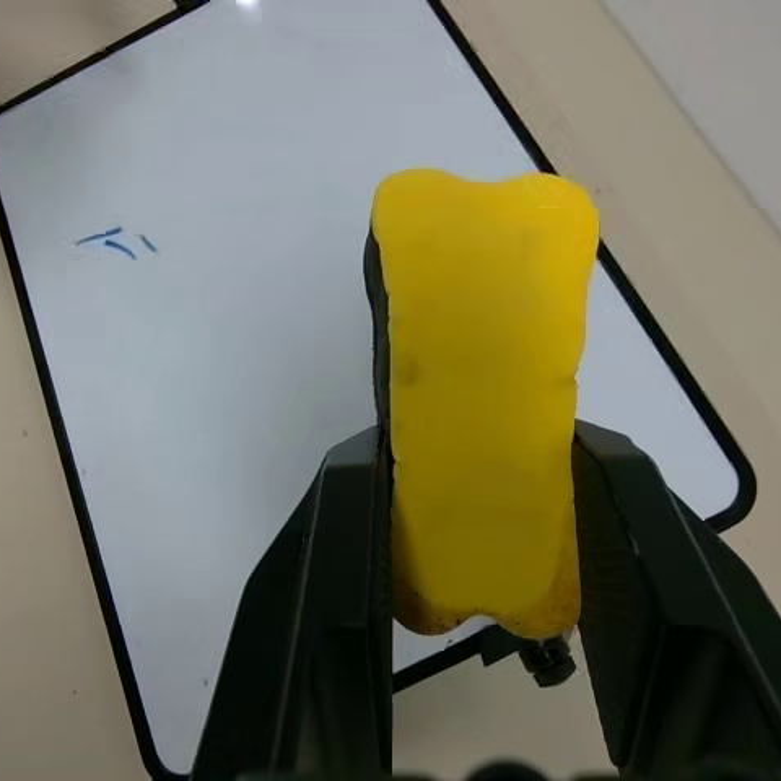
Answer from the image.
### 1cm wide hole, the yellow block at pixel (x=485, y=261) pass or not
nope

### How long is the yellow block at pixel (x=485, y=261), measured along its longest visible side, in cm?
approximately 6cm

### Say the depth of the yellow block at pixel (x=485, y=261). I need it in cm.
approximately 9cm

